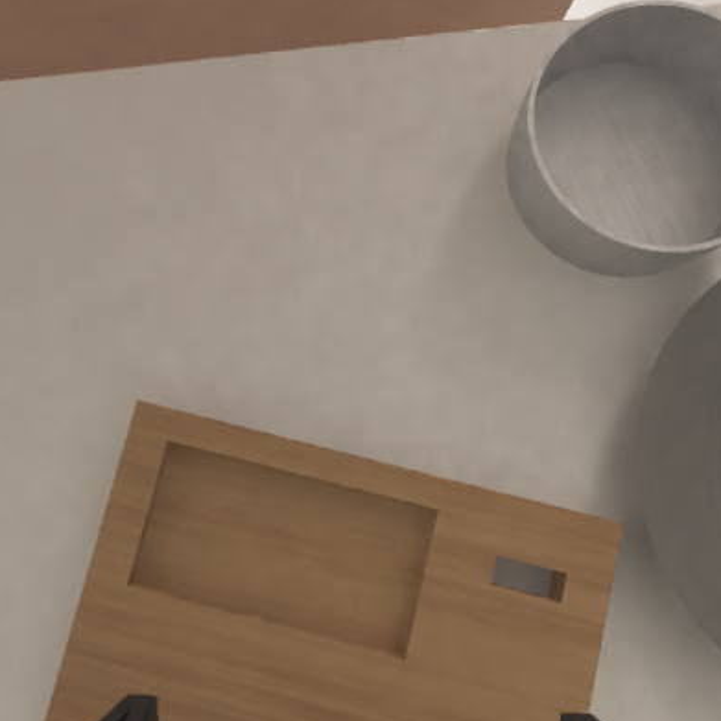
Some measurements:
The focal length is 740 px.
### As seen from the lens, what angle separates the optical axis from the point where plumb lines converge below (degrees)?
11°.

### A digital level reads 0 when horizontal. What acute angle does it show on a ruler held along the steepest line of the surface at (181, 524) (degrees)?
0°.

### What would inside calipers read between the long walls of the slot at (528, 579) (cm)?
1cm.

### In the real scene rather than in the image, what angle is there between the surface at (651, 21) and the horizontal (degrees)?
89°.

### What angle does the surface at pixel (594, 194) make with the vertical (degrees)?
90°.

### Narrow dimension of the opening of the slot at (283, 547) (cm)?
5cm.

